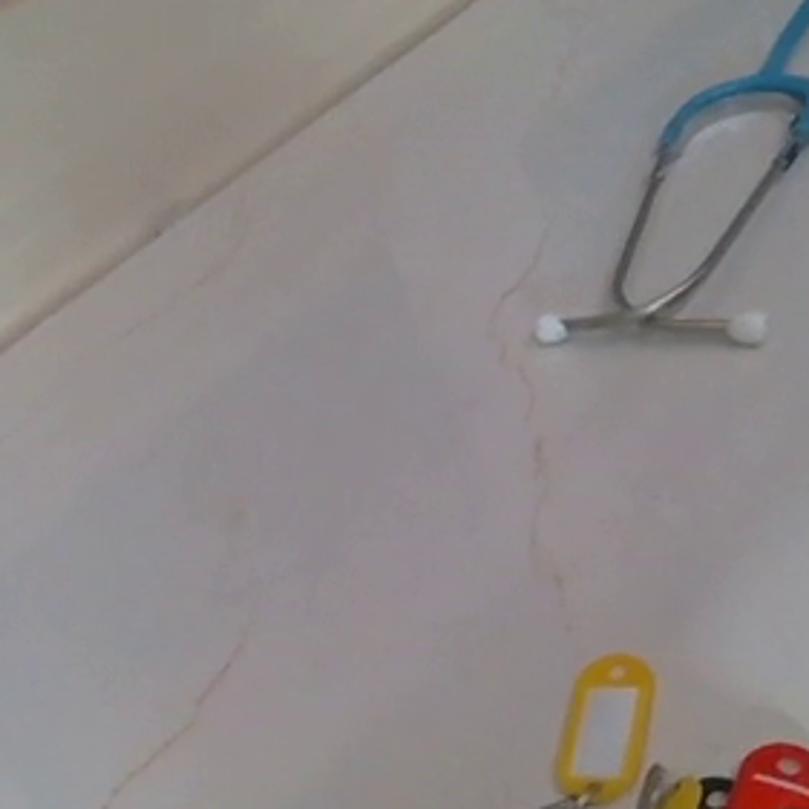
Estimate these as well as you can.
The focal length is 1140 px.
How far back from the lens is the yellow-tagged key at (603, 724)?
31.1 centimetres

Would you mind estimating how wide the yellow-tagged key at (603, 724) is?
2.2 centimetres

